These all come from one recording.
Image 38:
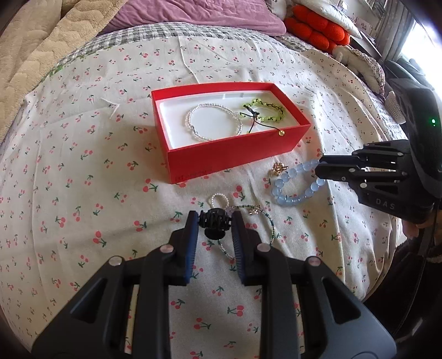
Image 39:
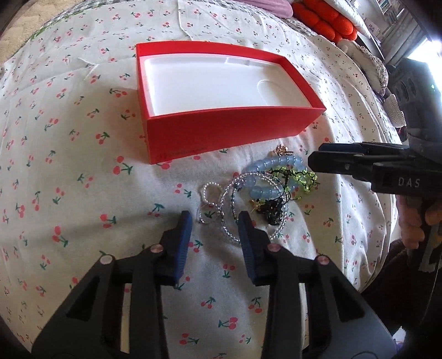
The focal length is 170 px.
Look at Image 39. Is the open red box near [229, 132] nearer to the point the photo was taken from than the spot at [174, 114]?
no
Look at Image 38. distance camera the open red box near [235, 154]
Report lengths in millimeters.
176
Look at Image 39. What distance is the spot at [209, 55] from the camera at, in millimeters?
140
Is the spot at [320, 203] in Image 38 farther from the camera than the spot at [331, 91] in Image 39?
no
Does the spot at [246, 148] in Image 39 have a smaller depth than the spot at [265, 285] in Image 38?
no
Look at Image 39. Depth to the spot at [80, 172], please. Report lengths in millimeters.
103
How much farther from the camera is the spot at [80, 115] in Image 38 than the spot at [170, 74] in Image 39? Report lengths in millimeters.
70
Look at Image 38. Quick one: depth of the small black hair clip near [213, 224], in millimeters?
120
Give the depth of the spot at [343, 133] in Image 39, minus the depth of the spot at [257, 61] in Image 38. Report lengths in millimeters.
-114
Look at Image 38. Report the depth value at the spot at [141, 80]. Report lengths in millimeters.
241
